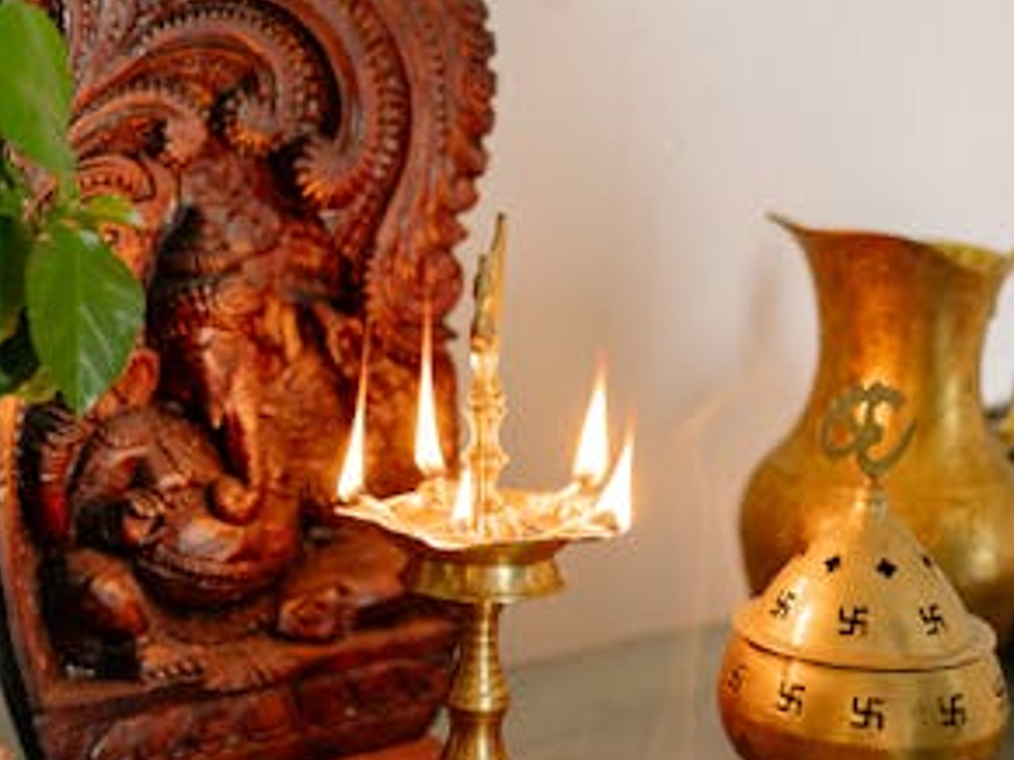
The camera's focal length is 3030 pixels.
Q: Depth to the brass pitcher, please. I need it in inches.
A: Approximately 43.7 in
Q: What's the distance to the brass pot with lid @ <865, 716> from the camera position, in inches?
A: Approximately 36.5 in
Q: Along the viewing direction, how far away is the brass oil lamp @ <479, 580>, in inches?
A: Approximately 36.0 in
